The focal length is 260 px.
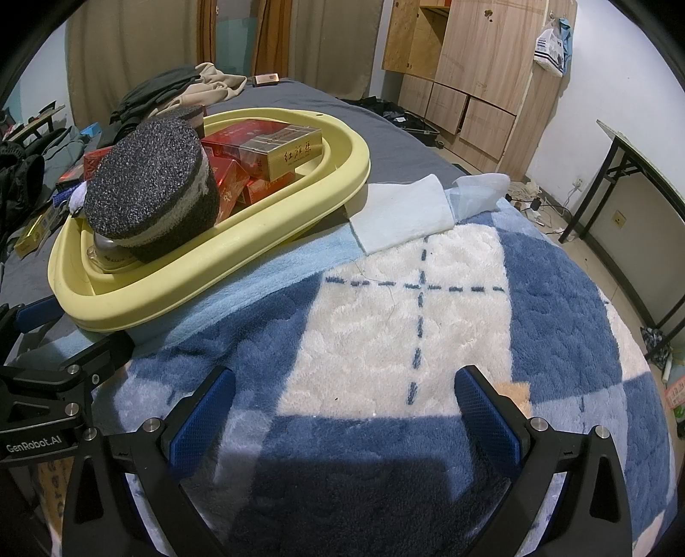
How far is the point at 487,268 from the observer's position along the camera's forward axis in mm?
149

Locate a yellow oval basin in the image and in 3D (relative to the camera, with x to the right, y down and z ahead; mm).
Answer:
(275, 223), at (-34, -38, 126)

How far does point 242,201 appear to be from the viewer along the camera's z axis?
164 millimetres

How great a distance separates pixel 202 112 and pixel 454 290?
0.836ft

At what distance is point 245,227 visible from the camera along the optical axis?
0.121 metres

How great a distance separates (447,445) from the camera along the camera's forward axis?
0.093 metres

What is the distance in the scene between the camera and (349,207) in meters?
0.164

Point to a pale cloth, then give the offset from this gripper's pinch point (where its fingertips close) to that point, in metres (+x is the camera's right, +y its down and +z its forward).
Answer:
[402, 217], offset (0.038, -0.089, 0.036)

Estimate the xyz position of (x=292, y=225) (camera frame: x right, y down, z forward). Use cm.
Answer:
(-2.6, -3.8, 13.4)

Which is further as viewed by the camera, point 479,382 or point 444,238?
point 444,238

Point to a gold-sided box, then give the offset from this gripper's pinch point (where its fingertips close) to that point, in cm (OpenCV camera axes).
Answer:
(282,150), offset (-3.9, -13.1, 1.7)

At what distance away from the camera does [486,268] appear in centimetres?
14.9

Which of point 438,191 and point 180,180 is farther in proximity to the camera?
point 438,191

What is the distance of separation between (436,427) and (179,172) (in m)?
0.164

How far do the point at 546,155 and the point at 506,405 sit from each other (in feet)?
6.682

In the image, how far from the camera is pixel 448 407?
0.103m

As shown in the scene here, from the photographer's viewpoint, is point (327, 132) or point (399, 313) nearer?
point (399, 313)

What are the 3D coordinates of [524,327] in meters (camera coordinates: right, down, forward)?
(0.103, 0.017, 0.124)

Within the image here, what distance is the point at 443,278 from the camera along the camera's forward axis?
14.4 centimetres

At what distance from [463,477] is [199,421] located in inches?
4.15
